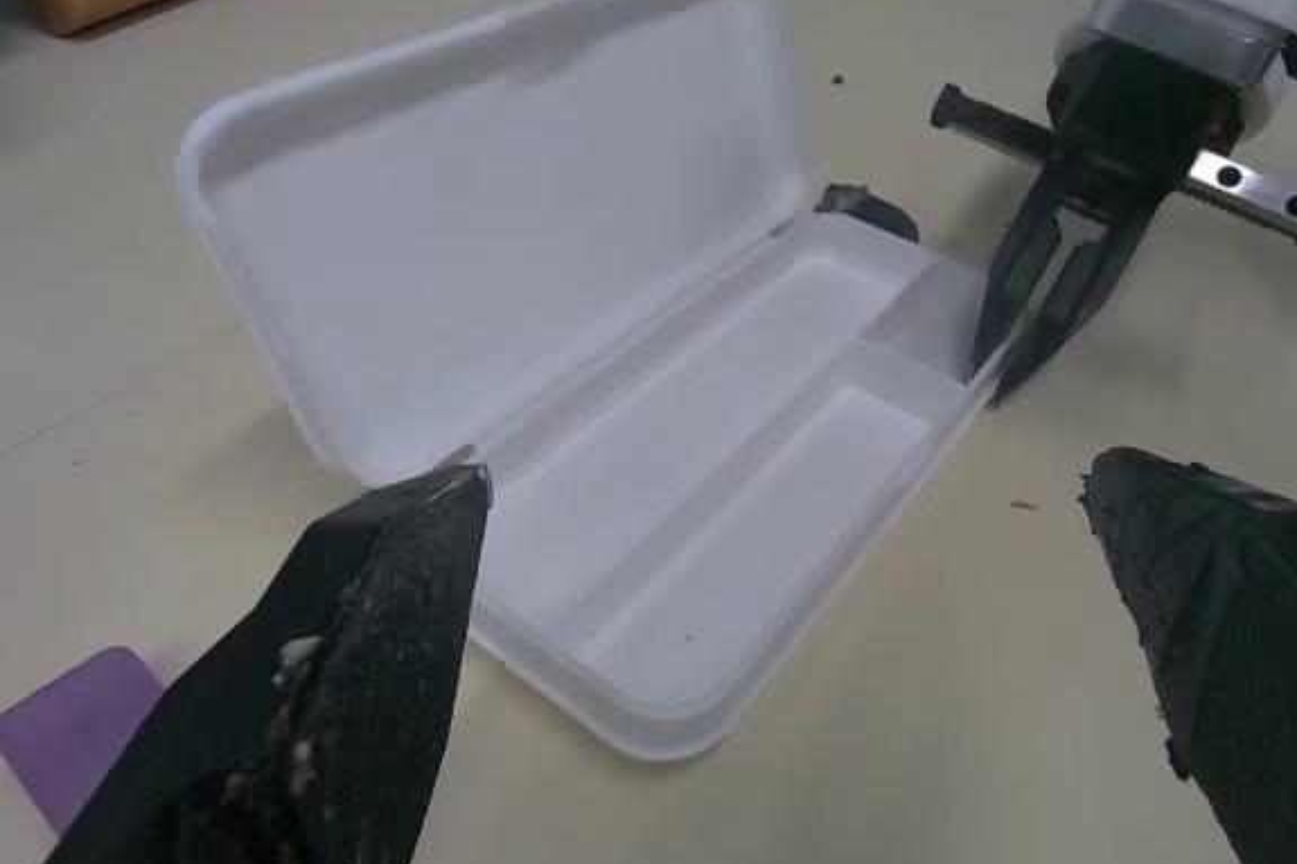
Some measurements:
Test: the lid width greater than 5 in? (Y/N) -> N
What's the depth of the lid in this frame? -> 8.2 in
